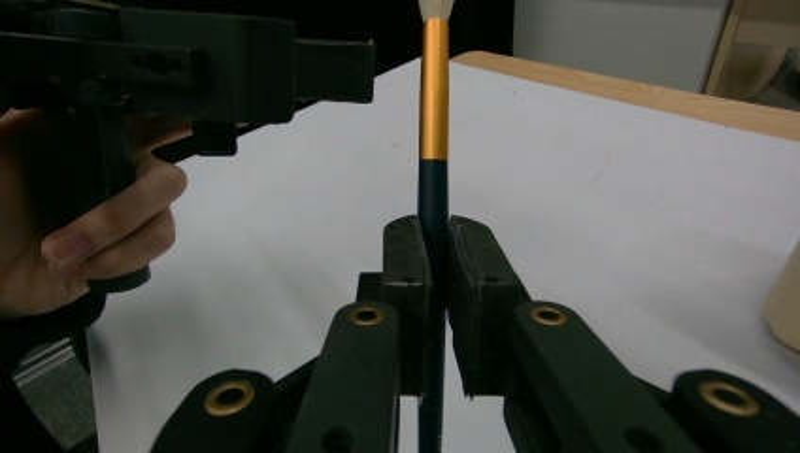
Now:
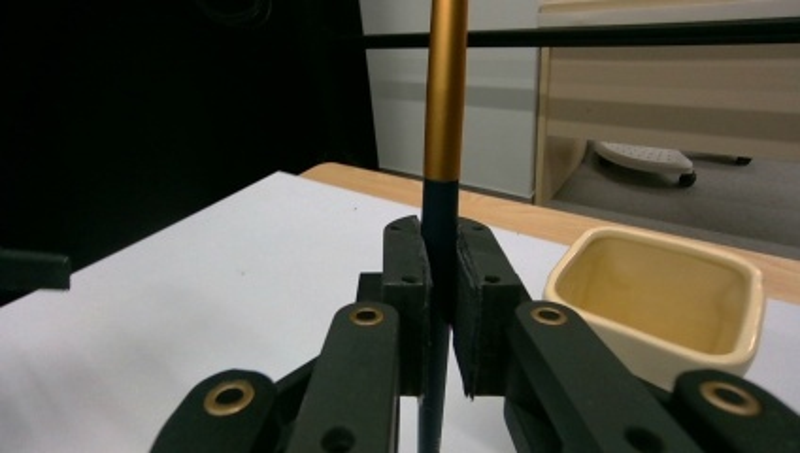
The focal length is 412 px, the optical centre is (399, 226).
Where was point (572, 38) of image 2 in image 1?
out of view
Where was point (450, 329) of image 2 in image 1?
on the gripper
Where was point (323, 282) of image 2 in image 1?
[484, 159]
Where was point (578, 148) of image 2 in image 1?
[771, 62]
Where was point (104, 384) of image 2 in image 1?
[281, 225]
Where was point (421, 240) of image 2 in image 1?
on the gripper
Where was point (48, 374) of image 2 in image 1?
[235, 212]
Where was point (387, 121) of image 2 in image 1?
[527, 23]
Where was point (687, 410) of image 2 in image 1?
on the gripper
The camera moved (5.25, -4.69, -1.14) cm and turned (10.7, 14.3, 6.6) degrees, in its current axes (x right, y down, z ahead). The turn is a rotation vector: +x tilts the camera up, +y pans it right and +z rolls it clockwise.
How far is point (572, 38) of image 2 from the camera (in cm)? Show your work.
Same point in image 1: out of view, so can't triangulate
Depth by eye ≈ 95.1 cm
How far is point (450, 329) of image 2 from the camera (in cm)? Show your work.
Same point in image 1: it moves with the camera, so can't triangulate
Depth by eye ≈ 10.2 cm
